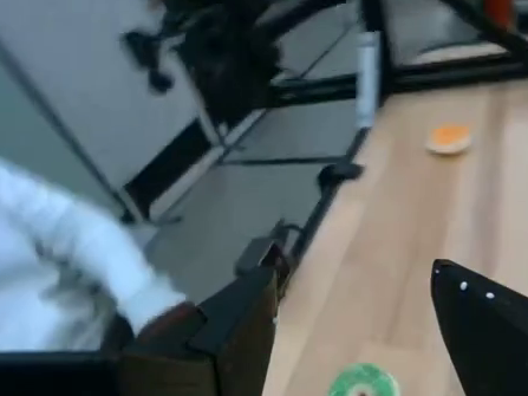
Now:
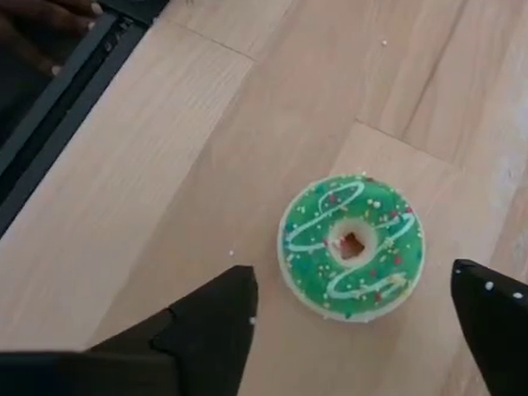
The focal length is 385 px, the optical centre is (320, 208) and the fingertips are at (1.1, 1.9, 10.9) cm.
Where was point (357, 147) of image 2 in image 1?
[366, 352]
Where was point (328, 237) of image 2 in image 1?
[349, 395]
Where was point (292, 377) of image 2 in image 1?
out of view
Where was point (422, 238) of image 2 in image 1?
[395, 385]
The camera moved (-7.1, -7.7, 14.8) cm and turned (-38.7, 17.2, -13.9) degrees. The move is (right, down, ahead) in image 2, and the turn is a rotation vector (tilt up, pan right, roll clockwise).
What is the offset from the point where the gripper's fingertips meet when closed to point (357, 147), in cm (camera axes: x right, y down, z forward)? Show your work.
Match in image 1: (366, 352)
Lens distortion: small
With the camera's turn undone = (366, 352) rotated by (38.7, -17.2, 13.9) degrees = (243, 74)
Parallax in x = 243 - 357 = -114 px
Pixels from centre = 243 - 320 = -77 px
Depth = (focal length * move right - pixels from centre * move ahead) / parallax = (385 * (-7.1) - (-77) * 14.8) / (-114) = (-2733.5 - (-1139.6)) / (-114) = -1593.9 / (-114) = 14.0 cm
Right of the camera = (x - centre x) * depth / focal length = (357 - 320) * 14.0 / 385 = 1.3 cm
Down from the camera = (y - centre y) * depth / focal length = (147 - 208) * 14.0 / 385 = -2.2 cm
From the fingertips = (right, down, depth) - fingertips = (1.3, -2.2, 14.0) - (1.1, 1.9, 10.9) = (0.2, -4.1, 3.1) cm
Between the fingers? no
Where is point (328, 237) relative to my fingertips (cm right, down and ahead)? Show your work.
Match in image 1: (349, 395)
Lens distortion: small
With the camera's turn undone = (349, 395) rotated by (38.7, -17.2, 13.9) degrees = (218, 109)
Parallax in y = 109 - 237 = -128 px
Pixels from centre = 109 - 208 = -99 px
Depth = (focal length * move down - pixels from centre * move ahead) / parallax = (385 * (-7.7) - (-99) * 14.8) / (-128) = (-2964.5 - (-1465.2)) / (-128) = -1499.3 / (-128) = 11.7 cm
Right of the camera = (x - centre x) * depth / focal length = (328 - 320) * 11.7 / 385 = 0.2 cm
Down from the camera = (y - centre y) * depth / focal length = (237 - 208) * 11.7 / 385 = 0.9 cm
From the fingertips = (right, down, depth) - fingertips = (0.2, 0.9, 11.7) - (1.1, 1.9, 10.9) = (-0.9, -1.0, 0.8) cm
Between the fingers? maybe
